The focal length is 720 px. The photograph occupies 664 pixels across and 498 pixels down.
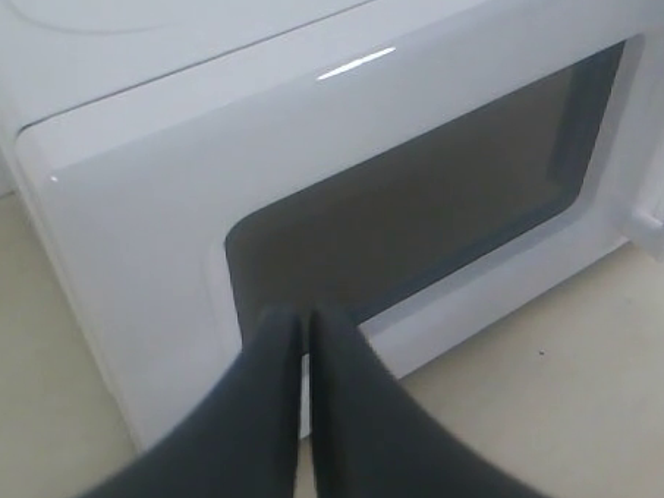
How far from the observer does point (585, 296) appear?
1.626ft

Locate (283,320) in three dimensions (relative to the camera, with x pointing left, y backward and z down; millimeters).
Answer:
(7, -112, 11)

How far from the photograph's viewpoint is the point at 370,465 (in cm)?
7.0

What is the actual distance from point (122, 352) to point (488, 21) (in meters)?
0.184

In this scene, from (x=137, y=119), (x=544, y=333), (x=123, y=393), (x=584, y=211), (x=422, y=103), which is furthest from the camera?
(x=544, y=333)

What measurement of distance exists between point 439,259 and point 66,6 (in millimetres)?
215

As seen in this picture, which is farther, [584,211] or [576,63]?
[584,211]

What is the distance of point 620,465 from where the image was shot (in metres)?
0.417

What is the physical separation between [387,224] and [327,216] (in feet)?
0.134

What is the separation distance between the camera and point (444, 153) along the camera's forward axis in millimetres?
312

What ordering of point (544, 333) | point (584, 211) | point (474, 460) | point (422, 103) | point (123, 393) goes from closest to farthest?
1. point (474, 460)
2. point (422, 103)
3. point (123, 393)
4. point (584, 211)
5. point (544, 333)

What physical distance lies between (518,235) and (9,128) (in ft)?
0.893

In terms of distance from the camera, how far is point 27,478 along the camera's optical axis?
0.430 meters

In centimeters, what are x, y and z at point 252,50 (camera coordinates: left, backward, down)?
(2.8, -24.9, -7.0)

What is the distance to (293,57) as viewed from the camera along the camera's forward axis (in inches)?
9.61

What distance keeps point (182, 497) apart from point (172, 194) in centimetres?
18.5

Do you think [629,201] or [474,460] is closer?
[474,460]

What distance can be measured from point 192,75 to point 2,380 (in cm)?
32.3

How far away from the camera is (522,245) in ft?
1.344

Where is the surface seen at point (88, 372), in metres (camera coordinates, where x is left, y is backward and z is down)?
(0.160, -0.478, 0.081)

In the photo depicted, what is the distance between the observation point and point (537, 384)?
453mm

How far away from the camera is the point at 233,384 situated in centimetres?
8.7

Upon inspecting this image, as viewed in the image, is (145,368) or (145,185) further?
(145,368)
